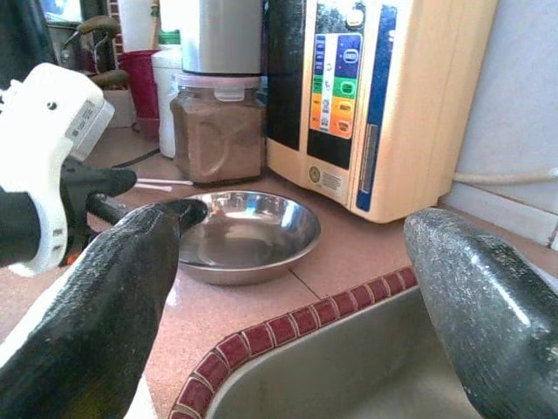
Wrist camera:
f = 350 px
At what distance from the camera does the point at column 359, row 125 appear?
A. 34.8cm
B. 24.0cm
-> A
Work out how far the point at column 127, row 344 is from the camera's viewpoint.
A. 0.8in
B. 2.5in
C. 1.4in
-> B
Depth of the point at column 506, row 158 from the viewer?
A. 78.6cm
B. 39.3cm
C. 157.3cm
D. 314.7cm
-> B
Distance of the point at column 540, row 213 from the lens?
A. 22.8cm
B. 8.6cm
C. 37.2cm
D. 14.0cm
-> C
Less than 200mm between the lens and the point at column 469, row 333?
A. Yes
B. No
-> A
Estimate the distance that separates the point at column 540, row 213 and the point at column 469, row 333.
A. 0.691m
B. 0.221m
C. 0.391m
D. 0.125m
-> C
